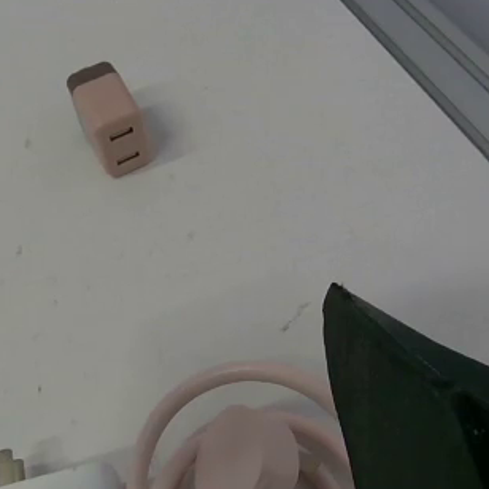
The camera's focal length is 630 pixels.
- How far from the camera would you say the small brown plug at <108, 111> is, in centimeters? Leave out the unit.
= 30.3
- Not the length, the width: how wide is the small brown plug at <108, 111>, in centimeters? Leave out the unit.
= 2.8
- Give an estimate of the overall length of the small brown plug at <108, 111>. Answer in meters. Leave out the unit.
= 0.056
